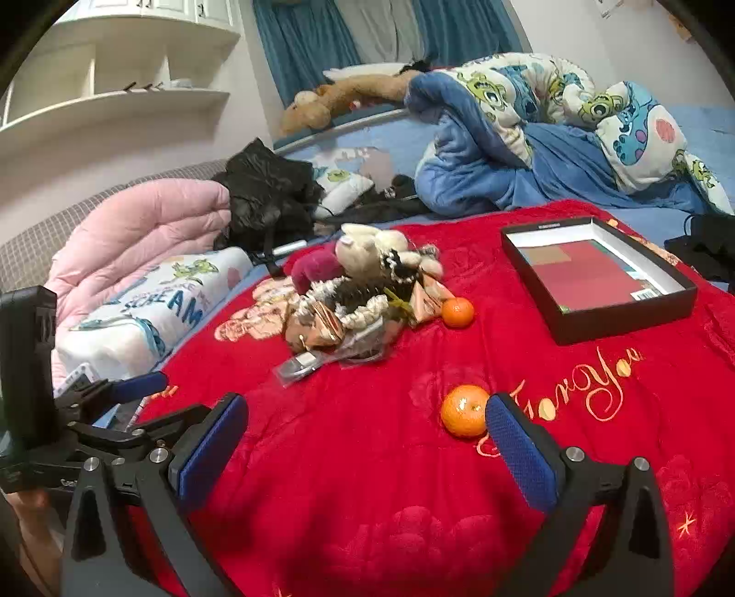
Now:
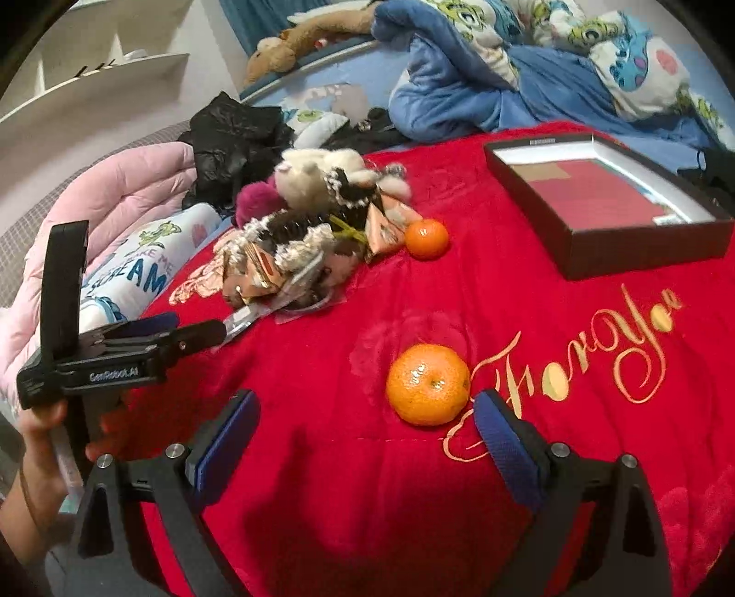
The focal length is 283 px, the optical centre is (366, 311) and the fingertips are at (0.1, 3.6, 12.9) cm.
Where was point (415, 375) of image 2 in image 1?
[462, 403]
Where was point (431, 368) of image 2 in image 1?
[471, 398]
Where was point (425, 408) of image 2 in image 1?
[469, 424]
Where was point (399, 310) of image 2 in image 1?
[440, 364]
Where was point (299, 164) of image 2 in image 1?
[361, 241]
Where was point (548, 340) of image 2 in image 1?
[543, 384]
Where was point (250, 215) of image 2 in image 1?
[317, 278]
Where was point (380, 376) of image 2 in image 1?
[432, 407]
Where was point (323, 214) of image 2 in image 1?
[379, 286]
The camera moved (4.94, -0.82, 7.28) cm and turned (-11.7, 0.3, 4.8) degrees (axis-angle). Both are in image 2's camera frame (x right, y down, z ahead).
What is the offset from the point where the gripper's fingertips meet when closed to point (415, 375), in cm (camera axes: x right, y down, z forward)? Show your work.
In image 1: (462, 403)
Lens distortion: too large to triangulate
Estimated depth ≈ 12.5 cm
Right of the camera = (x − centre x) × depth / focal length = (415 − 366) × 12.5 / 283 = 2.2 cm
Down from the camera = (y − centre y) × depth / focal length = (375 − 311) × 12.5 / 283 = 2.8 cm
Offset = (right, down, depth) − fingertips = (2.2, 2.8, 12.5) − (0.1, 3.6, 12.9) = (2.1, -0.8, -0.4) cm
If I closed now, would that point be between the fingertips? maybe
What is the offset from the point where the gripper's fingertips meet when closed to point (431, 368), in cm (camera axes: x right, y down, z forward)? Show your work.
In image 1: (471, 398)
Lens distortion: too large to triangulate
Estimated depth ≈ 12.3 cm
Right of the camera = (x − centre x) × depth / focal length = (431 − 366) × 12.3 / 283 = 2.8 cm
Down from the camera = (y − centre y) × depth / focal length = (368 − 311) × 12.3 / 283 = 2.5 cm
Offset = (right, down, depth) − fingertips = (2.8, 2.5, 12.3) − (0.1, 3.6, 12.9) = (2.7, -1.1, -0.6) cm
If I closed now, would that point be between the fingertips? maybe
